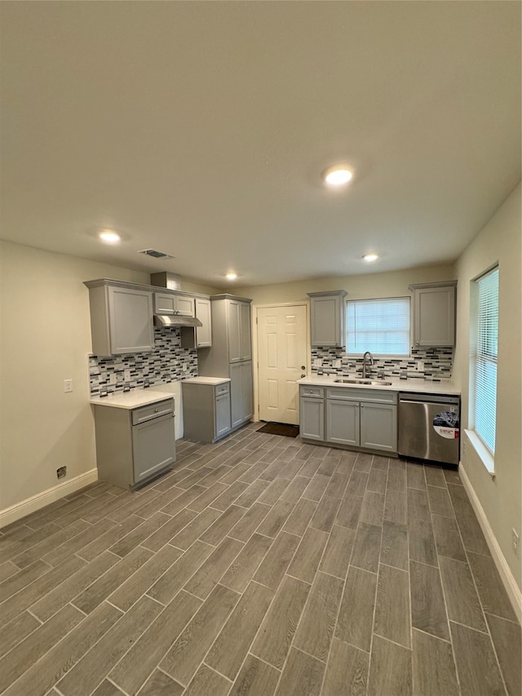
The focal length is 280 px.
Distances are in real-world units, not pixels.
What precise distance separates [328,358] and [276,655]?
361 cm

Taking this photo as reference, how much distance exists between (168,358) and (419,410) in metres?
3.44

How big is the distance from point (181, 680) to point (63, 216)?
9.23ft

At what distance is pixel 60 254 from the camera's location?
114 inches

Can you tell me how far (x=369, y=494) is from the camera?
2779 millimetres

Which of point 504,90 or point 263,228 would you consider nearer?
point 504,90

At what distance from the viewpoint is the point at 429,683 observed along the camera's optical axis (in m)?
1.27

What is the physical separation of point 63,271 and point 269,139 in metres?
2.66

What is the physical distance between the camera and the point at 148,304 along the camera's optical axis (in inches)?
137

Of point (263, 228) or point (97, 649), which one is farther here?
point (263, 228)

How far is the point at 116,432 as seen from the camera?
3025 millimetres

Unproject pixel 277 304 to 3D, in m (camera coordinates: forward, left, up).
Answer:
(4.91, -0.29, 0.76)

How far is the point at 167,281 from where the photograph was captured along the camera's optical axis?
12.5 feet

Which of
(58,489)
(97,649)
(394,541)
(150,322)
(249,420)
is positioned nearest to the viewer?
(97,649)

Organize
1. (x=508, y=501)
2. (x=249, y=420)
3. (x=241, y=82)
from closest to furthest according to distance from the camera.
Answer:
1. (x=241, y=82)
2. (x=508, y=501)
3. (x=249, y=420)

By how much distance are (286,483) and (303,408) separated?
1.27 meters

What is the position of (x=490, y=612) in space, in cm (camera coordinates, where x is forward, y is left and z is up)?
(159, -131, -150)

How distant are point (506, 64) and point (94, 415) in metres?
3.94

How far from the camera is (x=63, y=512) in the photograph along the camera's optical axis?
2.64 m

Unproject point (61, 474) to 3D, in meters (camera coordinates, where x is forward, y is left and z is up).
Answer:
(2.90, 2.06, -1.31)

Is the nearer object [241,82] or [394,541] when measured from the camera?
[241,82]

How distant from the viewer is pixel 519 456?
1.59 meters

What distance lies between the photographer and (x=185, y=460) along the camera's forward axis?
3.64 meters
